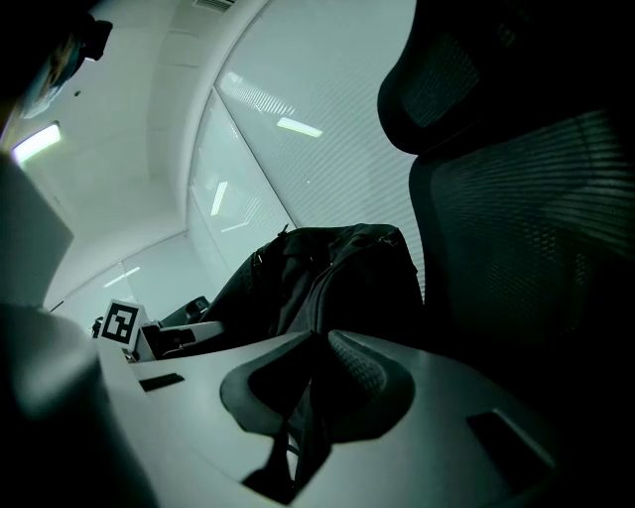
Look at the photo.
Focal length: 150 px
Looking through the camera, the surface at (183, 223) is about 2071 mm away.
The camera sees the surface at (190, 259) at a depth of 2161 mm.
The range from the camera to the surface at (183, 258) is 2082 mm.
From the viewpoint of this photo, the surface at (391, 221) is 495 mm away.
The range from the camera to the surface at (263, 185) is 752 mm.
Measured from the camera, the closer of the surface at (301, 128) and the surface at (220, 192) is the surface at (301, 128).
